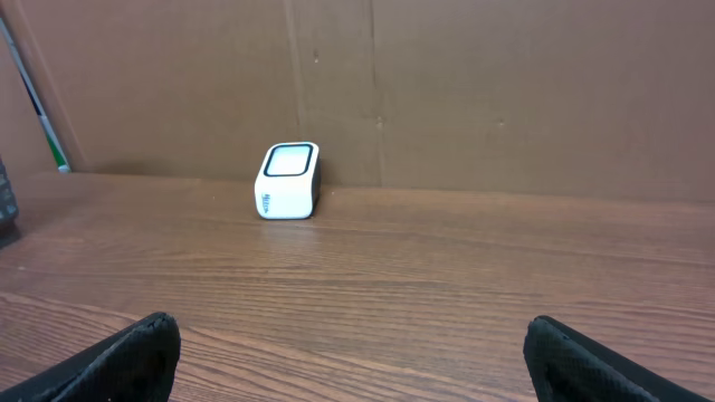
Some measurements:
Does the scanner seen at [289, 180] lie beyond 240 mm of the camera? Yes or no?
Yes

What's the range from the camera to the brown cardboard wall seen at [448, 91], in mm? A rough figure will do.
566 mm

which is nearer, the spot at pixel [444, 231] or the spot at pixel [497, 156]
The spot at pixel [444, 231]

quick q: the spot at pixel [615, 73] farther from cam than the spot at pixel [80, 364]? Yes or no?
Yes

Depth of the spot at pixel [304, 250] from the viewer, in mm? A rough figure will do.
487 mm

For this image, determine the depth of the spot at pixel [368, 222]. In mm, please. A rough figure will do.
548 mm

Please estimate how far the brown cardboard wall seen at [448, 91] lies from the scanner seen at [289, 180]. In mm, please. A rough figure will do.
283 mm

